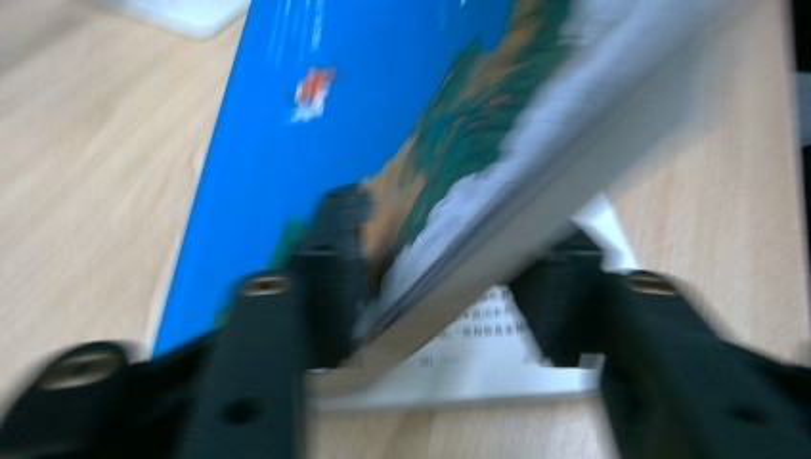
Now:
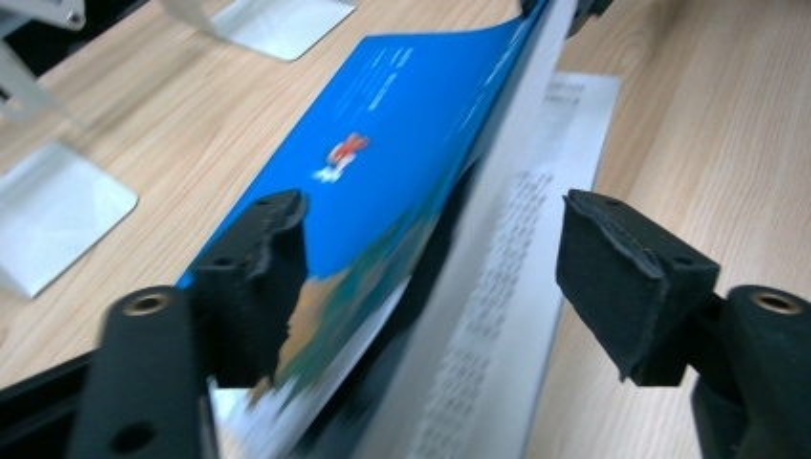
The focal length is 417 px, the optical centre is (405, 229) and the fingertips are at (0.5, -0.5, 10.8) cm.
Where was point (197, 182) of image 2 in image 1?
[84, 182]
